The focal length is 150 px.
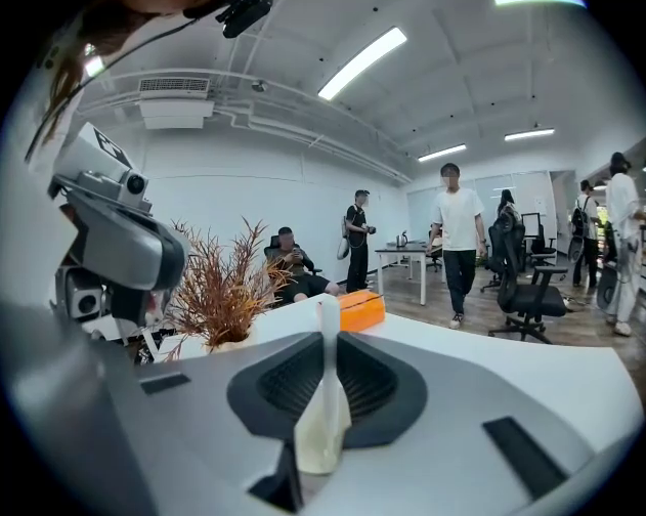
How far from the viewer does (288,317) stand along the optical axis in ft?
1.538

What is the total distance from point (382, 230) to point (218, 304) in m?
4.329

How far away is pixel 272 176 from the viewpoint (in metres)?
2.339

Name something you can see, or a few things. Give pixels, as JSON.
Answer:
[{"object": "cream toothbrush", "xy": [326, 400]}]

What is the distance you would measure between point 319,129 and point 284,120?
766 millimetres

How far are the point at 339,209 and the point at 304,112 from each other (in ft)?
6.694

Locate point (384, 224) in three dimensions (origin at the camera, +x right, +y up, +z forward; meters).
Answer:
(1.710, 0.928, 4.079)

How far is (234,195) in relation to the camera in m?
2.038

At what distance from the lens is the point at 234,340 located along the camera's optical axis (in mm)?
214

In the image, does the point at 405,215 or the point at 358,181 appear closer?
the point at 358,181

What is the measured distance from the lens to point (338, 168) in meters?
3.092

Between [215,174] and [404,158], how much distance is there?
507.7 centimetres

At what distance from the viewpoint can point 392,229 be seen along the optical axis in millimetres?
4339

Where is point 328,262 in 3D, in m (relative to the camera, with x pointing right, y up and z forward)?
(0.102, -0.092, 3.063)

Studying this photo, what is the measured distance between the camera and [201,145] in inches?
64.69

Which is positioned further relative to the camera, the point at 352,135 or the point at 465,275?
the point at 352,135

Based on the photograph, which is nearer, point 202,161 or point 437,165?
point 202,161

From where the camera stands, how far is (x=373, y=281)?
3277 millimetres
